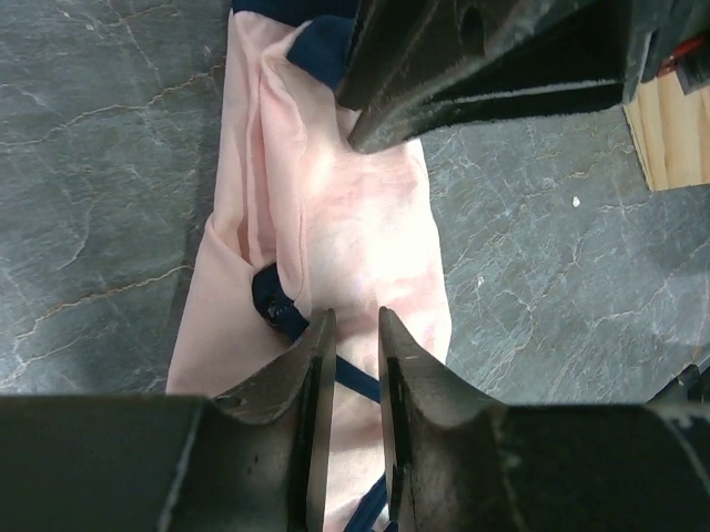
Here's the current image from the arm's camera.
1. How do pixel (107, 374) and the underwear at (345, 212) compare, which is closer to the camera?
pixel (107, 374)
2. Between pixel (139, 21) and the underwear at (345, 212), what's the distance, in metres?
0.086 metres
3. For this image, determine the depth of pixel (476, 175). In metres, please.
0.212 metres
4. Of pixel (252, 377) and pixel (160, 157), which one is farther from the camera?
pixel (160, 157)
5. What's the distance to pixel (139, 21) from the camera position, in metres?
0.131 metres
6. Can you measure pixel (252, 377) to pixel (107, 374), in metres?
0.061 metres
